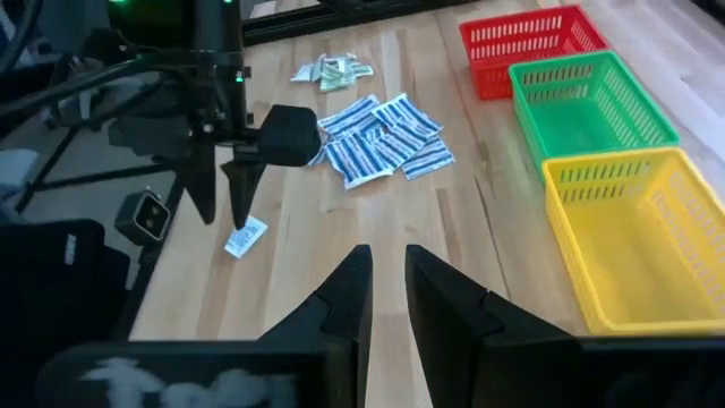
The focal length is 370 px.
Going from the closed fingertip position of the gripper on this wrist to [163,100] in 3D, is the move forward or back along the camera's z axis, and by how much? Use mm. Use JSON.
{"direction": "forward", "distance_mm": 152}

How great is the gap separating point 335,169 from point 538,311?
0.862ft

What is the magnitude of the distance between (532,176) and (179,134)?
0.34 metres

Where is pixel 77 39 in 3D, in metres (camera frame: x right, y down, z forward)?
(-0.173, -0.098, 0.223)

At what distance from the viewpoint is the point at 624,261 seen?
0.31m

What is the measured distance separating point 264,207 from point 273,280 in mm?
99

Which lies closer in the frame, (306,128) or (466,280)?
(466,280)

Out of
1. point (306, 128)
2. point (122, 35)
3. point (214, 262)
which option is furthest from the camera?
point (214, 262)

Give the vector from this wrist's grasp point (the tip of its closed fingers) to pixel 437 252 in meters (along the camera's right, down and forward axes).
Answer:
(0.063, 0.031, 0.247)

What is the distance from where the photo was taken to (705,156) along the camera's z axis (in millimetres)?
364

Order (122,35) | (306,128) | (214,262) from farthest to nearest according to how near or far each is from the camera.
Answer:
(214,262) > (306,128) > (122,35)

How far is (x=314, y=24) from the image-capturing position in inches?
26.57

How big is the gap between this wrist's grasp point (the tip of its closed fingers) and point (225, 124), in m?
0.24

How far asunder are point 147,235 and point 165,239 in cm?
2.9

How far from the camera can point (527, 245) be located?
0.34 m

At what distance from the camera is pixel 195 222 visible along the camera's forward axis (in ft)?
1.45

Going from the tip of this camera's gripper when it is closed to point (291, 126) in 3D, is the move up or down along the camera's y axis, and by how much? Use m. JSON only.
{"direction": "up", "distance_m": 0.080}

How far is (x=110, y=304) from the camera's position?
29.86 inches

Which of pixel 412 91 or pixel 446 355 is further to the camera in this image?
pixel 412 91

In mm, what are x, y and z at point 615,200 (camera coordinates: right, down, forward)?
(242, -1, 348)

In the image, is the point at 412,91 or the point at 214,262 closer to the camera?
the point at 214,262

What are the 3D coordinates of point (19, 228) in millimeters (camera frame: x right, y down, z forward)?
(-799, 65, 858)

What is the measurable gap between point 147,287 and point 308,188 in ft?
0.67

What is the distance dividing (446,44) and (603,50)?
22.9cm

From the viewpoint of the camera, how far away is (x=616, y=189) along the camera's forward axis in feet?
1.12

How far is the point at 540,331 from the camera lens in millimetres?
61

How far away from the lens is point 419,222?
38.1cm
